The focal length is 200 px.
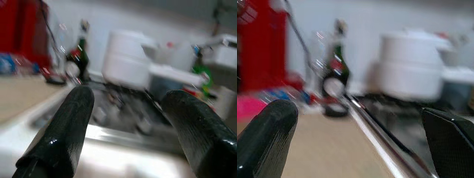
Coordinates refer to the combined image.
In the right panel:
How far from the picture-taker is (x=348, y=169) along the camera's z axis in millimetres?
264

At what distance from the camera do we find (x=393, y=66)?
559 millimetres

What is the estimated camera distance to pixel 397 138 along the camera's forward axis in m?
0.373

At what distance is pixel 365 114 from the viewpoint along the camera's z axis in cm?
49.6

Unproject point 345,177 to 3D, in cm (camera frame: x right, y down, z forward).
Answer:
(-1.3, 11.5, 24.5)

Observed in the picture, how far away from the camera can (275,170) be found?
7.0 centimetres

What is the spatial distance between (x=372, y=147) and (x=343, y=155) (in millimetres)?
66

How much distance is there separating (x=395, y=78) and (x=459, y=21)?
1.719 feet

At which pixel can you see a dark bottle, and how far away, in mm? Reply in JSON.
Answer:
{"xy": [336, 73], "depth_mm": 611}

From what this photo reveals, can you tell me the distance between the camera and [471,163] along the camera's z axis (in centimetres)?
6.7

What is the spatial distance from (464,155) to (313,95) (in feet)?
1.621

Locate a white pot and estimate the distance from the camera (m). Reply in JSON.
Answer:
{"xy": [413, 69], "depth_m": 0.537}

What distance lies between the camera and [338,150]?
314 mm

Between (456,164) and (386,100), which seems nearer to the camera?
(456,164)

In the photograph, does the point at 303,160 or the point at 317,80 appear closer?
the point at 303,160

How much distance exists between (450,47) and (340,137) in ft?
1.329

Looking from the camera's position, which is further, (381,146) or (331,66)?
(331,66)

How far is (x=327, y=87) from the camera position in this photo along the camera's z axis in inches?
24.20

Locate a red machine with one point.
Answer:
(256, 40)

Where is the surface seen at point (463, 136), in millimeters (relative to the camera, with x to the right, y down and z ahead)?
(39, 17, 72)
